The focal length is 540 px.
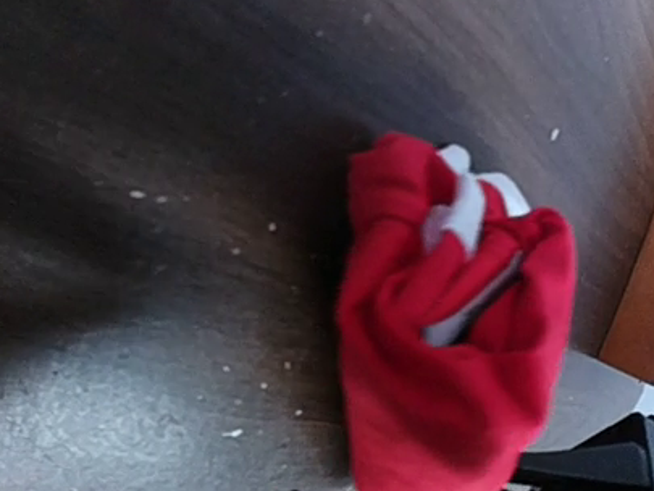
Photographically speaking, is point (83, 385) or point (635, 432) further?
point (635, 432)

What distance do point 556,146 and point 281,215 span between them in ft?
0.43

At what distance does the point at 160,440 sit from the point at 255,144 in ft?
0.23

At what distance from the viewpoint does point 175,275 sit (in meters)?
0.11

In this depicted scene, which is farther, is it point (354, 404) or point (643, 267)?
point (643, 267)

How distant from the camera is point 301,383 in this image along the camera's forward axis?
0.481 feet

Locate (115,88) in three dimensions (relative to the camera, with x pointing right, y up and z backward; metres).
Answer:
(-0.038, 0.027, -0.089)

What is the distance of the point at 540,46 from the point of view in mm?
171

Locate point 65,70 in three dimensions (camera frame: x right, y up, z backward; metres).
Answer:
(-0.045, 0.029, -0.082)

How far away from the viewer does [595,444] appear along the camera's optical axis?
0.18 meters

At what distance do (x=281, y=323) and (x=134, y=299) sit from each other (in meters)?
0.04

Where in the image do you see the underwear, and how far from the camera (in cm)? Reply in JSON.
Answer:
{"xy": [454, 338], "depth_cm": 11.5}

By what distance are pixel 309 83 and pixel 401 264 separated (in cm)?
4.5

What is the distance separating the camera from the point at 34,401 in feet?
0.31

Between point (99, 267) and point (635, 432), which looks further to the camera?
point (635, 432)

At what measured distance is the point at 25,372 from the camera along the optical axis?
0.09 meters

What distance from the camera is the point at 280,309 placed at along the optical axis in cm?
13.3

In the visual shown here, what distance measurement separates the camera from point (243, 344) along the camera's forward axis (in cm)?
12.8
